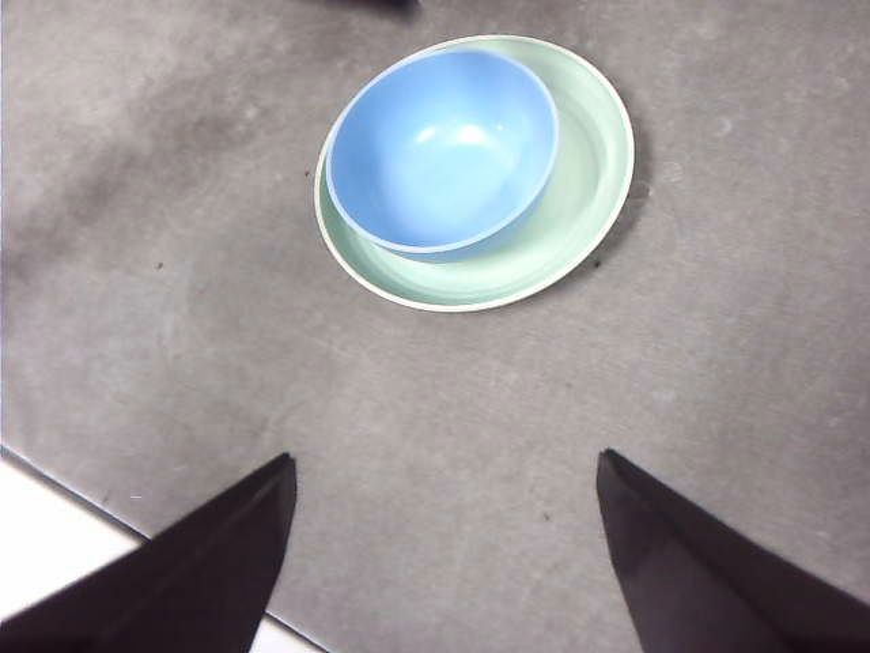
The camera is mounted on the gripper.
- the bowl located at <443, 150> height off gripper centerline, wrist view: up by 3.2 centimetres
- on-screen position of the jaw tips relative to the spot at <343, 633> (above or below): above
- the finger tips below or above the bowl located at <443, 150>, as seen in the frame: below
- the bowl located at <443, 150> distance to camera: 41.7 centimetres
